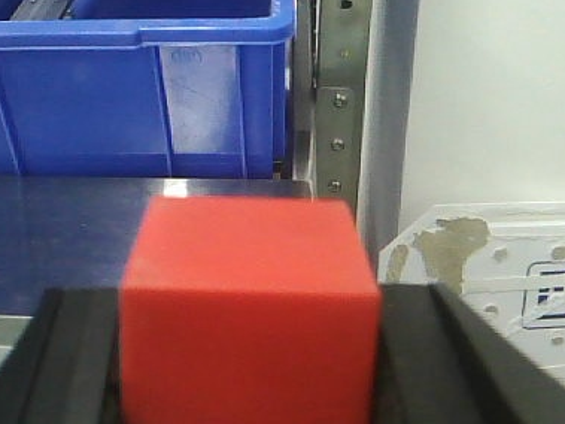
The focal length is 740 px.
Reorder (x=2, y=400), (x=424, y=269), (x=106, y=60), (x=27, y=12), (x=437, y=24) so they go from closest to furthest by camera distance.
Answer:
(x=2, y=400) → (x=106, y=60) → (x=437, y=24) → (x=27, y=12) → (x=424, y=269)

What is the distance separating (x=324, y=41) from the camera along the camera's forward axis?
0.675m

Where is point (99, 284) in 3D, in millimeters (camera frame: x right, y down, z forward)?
(-123, 49, 498)

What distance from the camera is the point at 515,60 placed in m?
0.760

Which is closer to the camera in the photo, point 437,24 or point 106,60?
point 106,60

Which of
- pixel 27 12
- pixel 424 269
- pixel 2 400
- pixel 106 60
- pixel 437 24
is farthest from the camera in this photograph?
pixel 424 269

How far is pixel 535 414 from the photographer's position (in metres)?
0.085

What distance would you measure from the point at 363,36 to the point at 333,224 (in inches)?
23.32

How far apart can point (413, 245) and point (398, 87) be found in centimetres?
18.8

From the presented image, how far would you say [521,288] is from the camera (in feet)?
2.971

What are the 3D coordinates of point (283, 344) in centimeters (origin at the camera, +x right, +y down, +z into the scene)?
(0.0, 1.6, 9.3)

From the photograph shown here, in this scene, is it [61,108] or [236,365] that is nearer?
[236,365]

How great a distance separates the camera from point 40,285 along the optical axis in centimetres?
49.8

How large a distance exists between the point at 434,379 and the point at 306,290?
0.96 inches

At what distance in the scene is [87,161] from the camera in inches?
24.31

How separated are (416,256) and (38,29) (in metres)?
0.517

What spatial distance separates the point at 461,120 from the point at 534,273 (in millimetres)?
223

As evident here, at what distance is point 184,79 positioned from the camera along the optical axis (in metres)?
0.562

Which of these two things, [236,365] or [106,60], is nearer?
[236,365]

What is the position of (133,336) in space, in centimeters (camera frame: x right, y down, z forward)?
(-1.8, 1.5, 9.1)

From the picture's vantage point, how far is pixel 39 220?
565 millimetres

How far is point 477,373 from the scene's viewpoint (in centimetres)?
9.3
